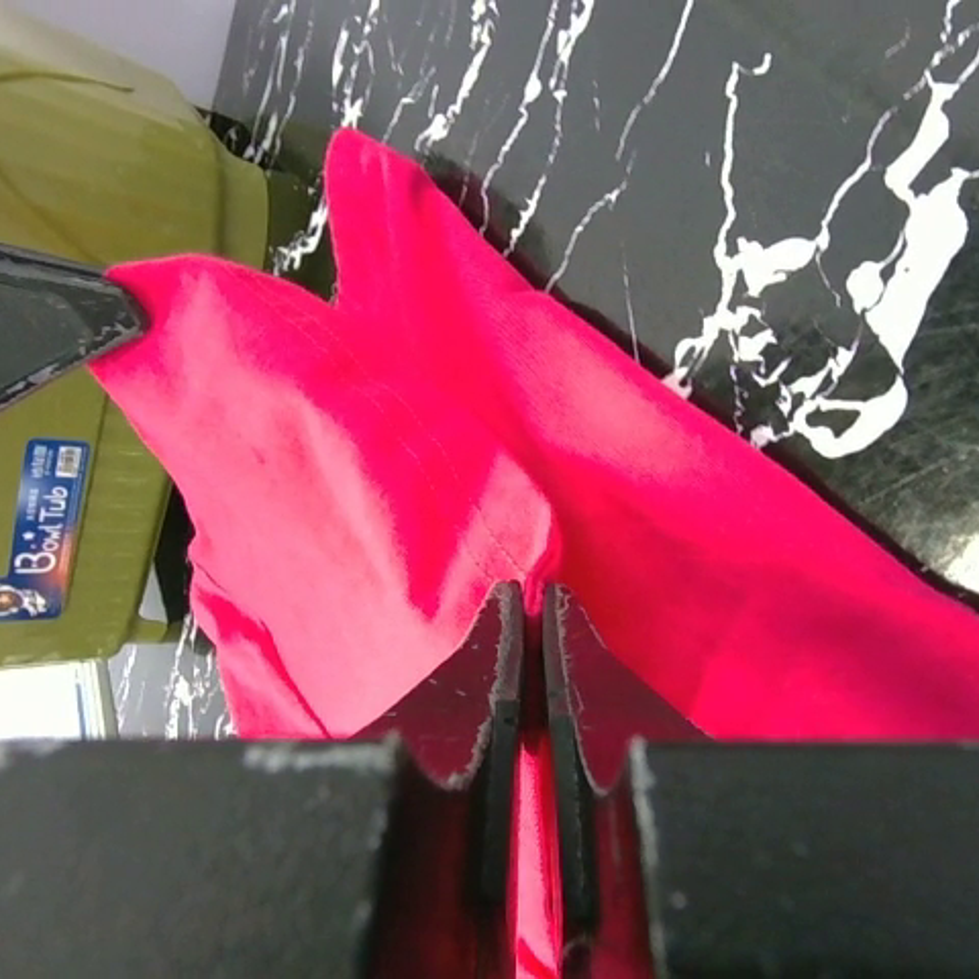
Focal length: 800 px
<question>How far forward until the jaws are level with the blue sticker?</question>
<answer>That'd be 0.175 metres.</answer>
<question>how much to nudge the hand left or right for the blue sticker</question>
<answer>For the blue sticker: 0.270 metres left.</answer>
